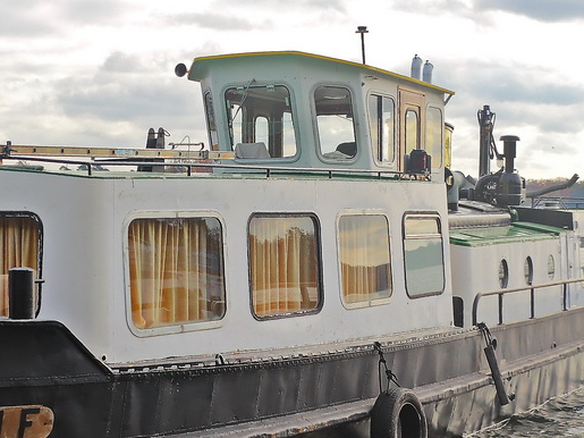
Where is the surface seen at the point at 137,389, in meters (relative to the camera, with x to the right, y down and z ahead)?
(-1.08, 1.20, 6.60)

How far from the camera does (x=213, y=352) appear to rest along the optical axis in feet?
24.6

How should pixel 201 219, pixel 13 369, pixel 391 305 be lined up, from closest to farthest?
1. pixel 13 369
2. pixel 201 219
3. pixel 391 305

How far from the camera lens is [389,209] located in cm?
971

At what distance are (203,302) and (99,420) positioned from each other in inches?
57.1

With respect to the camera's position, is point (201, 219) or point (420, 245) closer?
point (201, 219)

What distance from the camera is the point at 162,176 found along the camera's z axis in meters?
7.13

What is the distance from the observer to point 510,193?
55.1 ft

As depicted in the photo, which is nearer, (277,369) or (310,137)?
(277,369)

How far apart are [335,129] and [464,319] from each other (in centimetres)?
266

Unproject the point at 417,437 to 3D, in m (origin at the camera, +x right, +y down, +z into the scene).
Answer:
(1.15, 2.04, 9.18)

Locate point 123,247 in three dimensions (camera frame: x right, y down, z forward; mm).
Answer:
(-1222, 211, 6784)

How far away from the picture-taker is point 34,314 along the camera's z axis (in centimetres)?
670

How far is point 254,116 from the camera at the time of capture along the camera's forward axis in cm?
1065

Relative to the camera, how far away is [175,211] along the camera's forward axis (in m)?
7.21

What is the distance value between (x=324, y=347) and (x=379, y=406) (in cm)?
73

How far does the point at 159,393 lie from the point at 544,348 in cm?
804

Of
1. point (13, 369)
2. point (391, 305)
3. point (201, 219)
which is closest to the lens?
point (13, 369)

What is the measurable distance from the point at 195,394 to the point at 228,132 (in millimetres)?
4364

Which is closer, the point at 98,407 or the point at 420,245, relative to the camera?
the point at 98,407

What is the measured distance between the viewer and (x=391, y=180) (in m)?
9.77

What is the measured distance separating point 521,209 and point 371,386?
7357 mm

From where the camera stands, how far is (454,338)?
34.4 ft
